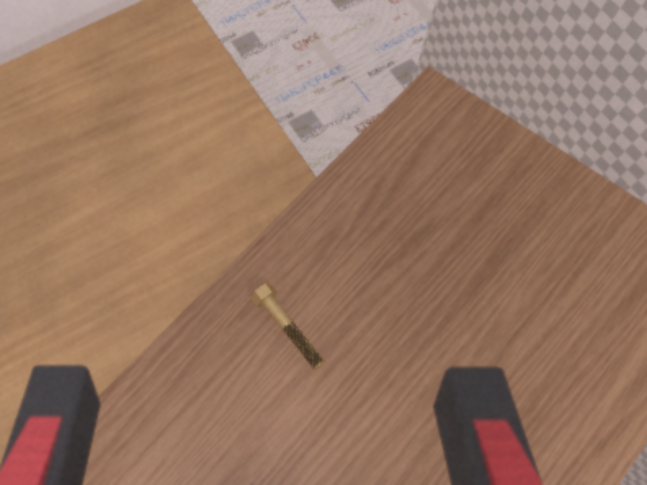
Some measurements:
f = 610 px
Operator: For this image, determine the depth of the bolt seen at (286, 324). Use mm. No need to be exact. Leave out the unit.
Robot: 418
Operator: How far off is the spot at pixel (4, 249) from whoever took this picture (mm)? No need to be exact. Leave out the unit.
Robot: 441
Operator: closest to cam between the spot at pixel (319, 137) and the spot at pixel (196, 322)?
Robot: spot at pixel (196, 322)
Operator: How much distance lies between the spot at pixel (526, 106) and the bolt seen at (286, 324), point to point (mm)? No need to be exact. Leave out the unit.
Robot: 529
